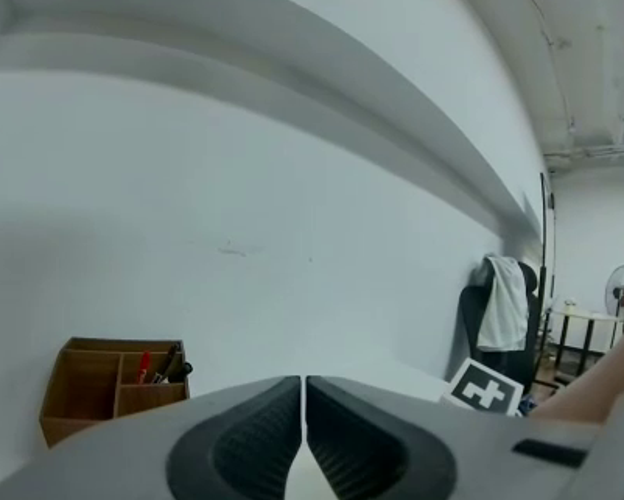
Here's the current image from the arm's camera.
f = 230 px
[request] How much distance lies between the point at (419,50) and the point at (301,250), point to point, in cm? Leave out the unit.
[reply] 62
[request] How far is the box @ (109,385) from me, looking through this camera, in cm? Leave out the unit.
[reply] 25
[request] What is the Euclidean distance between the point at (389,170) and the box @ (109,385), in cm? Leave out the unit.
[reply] 80
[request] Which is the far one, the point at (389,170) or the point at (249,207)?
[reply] point at (389,170)
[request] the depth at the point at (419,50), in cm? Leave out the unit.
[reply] 50
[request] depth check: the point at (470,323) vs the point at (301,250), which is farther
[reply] point at (470,323)
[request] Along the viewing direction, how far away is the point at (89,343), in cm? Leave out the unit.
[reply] 27
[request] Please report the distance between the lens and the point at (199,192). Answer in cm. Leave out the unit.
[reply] 38
